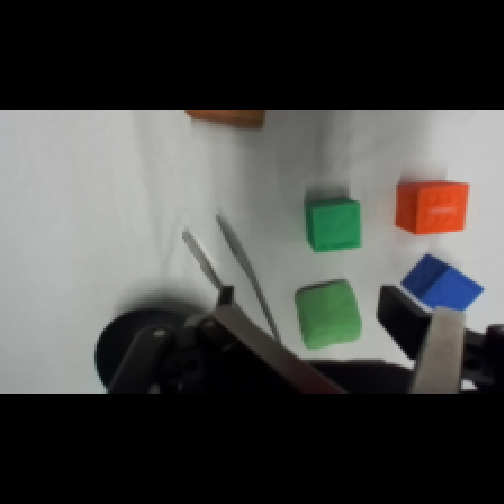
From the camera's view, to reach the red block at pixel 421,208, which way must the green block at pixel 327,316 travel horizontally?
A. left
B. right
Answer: B
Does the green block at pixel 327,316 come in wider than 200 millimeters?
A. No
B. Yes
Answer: A
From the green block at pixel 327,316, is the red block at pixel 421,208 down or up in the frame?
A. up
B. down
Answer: A
